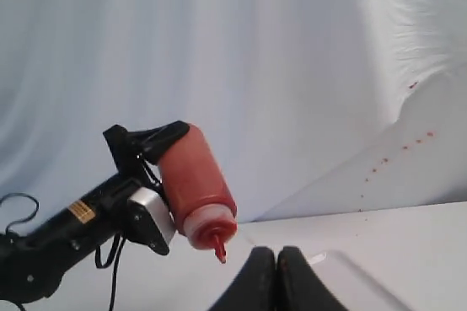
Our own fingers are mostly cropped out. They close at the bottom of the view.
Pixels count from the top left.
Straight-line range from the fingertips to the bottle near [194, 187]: 0.314m.
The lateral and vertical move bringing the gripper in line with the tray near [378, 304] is 0.140m to the right and 0.254m down.
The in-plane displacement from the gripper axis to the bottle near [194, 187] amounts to 0.075m to the left and 0.079m down.
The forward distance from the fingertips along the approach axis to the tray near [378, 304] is 0.336m.
